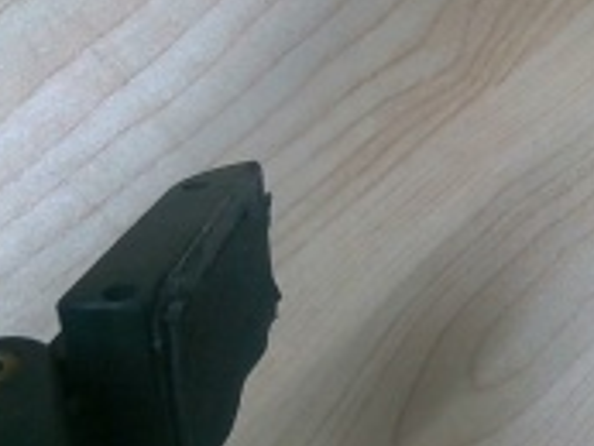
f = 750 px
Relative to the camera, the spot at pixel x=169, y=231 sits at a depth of 0.090 m.
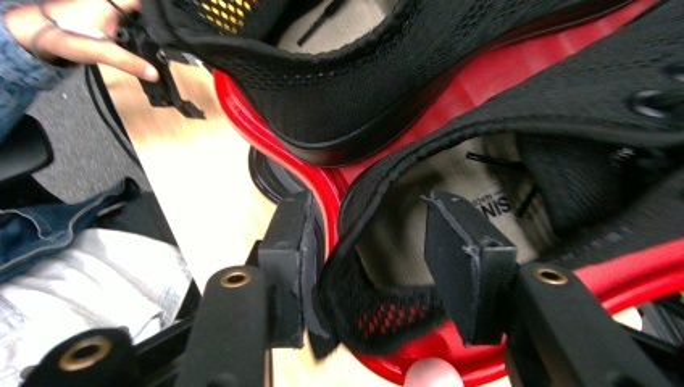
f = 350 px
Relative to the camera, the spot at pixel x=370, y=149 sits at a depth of 0.204 m.
